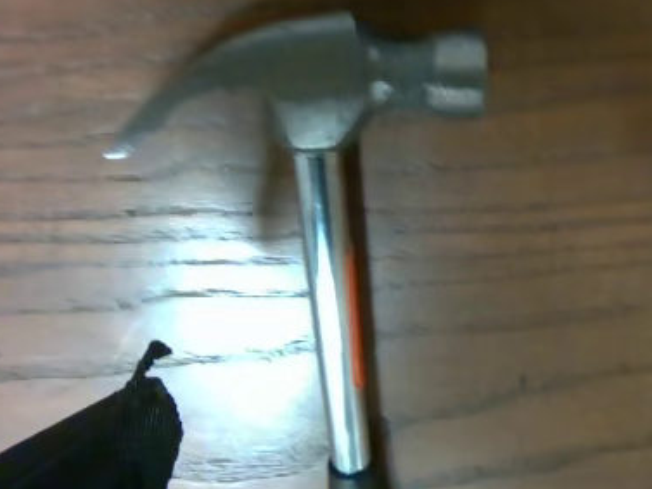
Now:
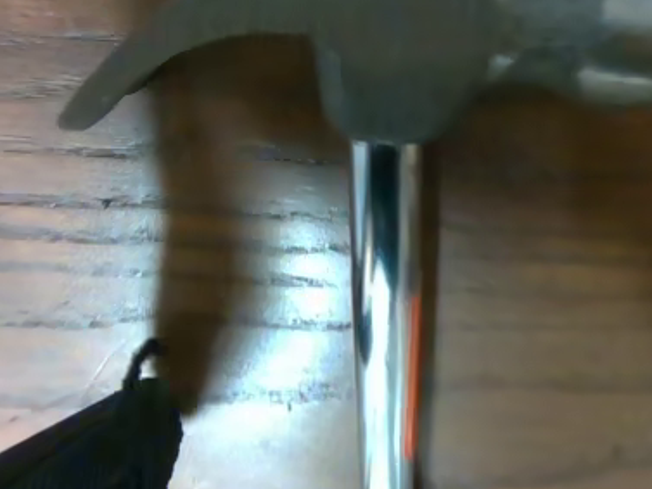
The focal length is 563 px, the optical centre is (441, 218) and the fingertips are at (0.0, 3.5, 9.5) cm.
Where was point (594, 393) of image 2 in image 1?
[496, 333]
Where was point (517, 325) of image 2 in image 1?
[430, 283]
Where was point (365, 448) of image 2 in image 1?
[328, 398]
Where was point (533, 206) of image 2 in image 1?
[428, 191]
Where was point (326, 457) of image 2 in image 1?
[301, 401]
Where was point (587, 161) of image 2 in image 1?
[460, 156]
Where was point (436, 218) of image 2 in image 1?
[361, 204]
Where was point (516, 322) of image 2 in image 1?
[429, 280]
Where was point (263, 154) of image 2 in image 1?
[240, 169]
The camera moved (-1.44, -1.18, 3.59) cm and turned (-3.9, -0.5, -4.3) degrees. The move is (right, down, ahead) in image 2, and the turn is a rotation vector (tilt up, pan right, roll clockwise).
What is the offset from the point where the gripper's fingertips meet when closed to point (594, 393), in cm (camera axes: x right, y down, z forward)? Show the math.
In image 1: (496, 333)
Lens distortion: small
With the camera's turn undone = (496, 333) rotated by (3.9, 0.5, 4.3) degrees = (493, 298)
Parallax in x = 493 - 594 = -101 px
Pixels from centre = 493 - 441 = 52 px
Depth = (focal length * move right - pixels from centre * move ahead) / parallax = (563 * (-1.44) - 52 * 3.59) / (-101) = (-810.72 - 186.68) / (-101) = -997.4 / (-101) = 9.9 cm
Right of the camera = (x - centre x) * depth / focal length = (594 - 441) * 9.9 / 563 = 2.7 cm
Down from the camera = (y - centre y) * depth / focal length = (393 - 218) * 9.9 / 563 = 3.1 cm
Offset = (right, down, depth) - fingertips = (2.7, 3.1, 9.9) - (0.0, 3.5, 9.5) = (2.7, -0.4, 0.4) cm
Would the fingertips close on that exact spot? maybe
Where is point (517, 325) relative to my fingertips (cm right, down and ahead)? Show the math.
In image 1: (430, 283)
Lens distortion: small
With the camera's turn undone = (430, 283) rotated by (3.9, 0.5, 4.3) degrees = (432, 244)
Parallax in x = 432 - 517 = -85 px
Pixels from centre = 432 - 441 = -9 px
Depth = (focal length * move right - pixels from centre * move ahead) / parallax = (563 * (-1.44) - (-9) * 3.59) / (-85) = (-810.72 - (-32.31)) / (-85) = -778.41 / (-85) = 9.2 cm
Right of the camera = (x - centre x) * depth / focal length = (517 - 441) * 9.2 / 563 = 1.2 cm
Down from the camera = (y - centre y) * depth / focal length = (325 - 218) * 9.2 / 563 = 1.7 cm
Offset = (right, down, depth) - fingertips = (1.2, 1.7, 9.2) - (0.0, 3.5, 9.5) = (1.2, -1.8, -0.3) cm
Would the fingertips close on that exact spot? maybe
